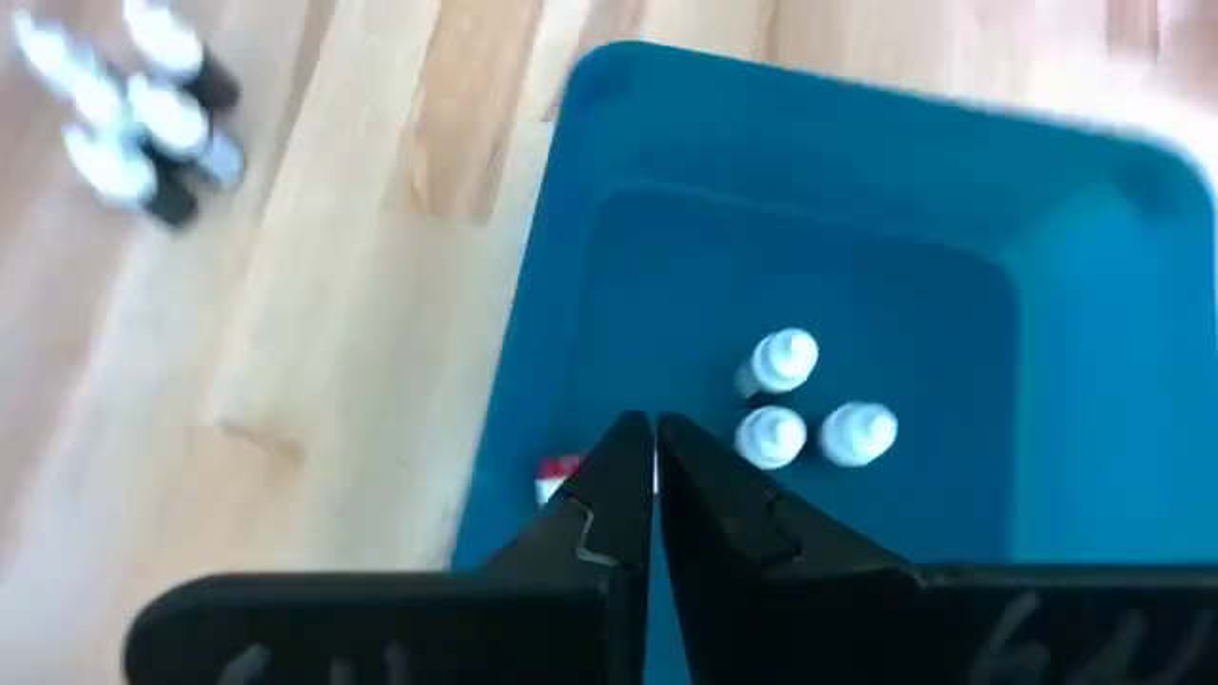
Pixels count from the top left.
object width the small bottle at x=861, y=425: 2.2 cm
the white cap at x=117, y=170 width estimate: 1.7 cm
